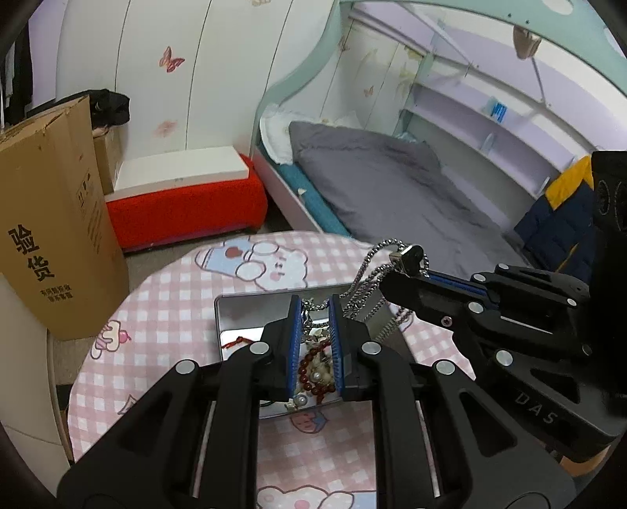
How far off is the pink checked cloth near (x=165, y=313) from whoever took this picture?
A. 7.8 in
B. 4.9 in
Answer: A.
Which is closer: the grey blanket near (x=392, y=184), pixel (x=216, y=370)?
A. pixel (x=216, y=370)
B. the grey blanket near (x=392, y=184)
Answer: A.
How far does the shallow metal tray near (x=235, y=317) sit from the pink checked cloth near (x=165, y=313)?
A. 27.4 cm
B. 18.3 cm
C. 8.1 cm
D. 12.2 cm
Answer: C.
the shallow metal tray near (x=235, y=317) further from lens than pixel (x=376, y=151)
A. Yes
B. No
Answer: B.
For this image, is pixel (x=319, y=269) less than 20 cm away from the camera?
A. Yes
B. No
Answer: B.
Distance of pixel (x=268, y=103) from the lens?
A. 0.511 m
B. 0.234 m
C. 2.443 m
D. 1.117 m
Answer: D.
